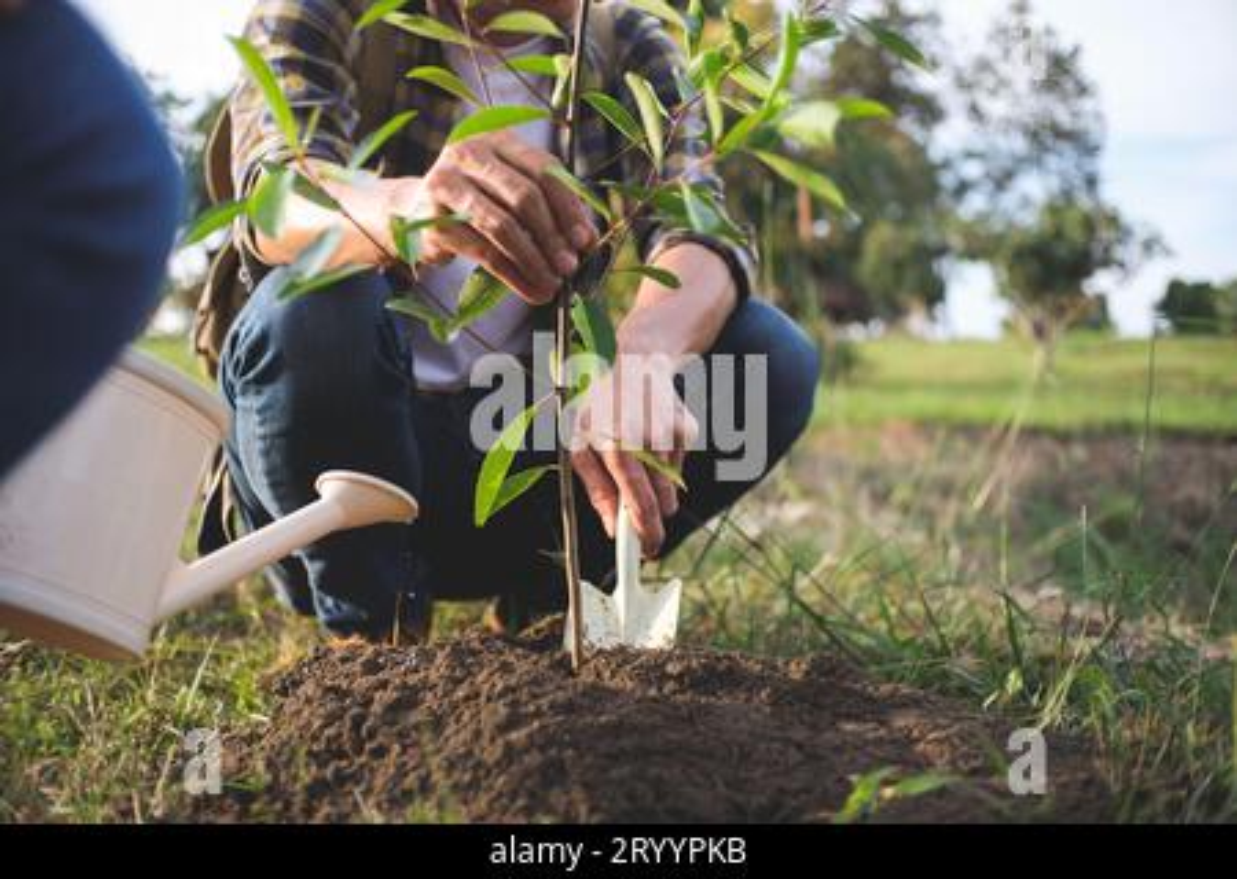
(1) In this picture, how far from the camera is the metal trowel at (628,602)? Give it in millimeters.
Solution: About 2036 mm
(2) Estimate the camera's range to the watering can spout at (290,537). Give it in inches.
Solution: About 73.9 in
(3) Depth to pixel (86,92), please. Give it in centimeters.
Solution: About 147.0 cm
